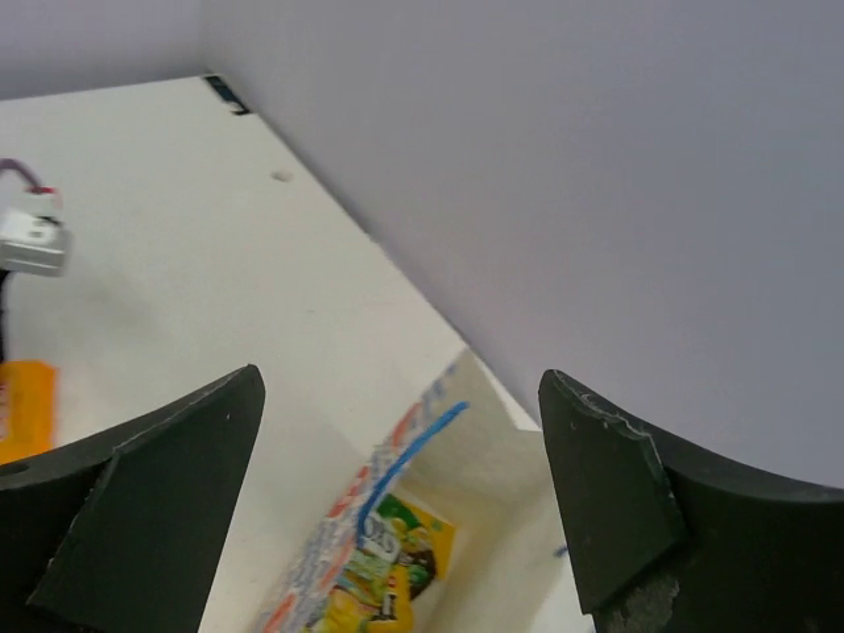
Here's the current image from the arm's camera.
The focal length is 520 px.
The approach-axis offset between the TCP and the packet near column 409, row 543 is 0.081 metres.
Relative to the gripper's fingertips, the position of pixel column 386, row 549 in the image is lower.
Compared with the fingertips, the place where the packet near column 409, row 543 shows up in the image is lower.
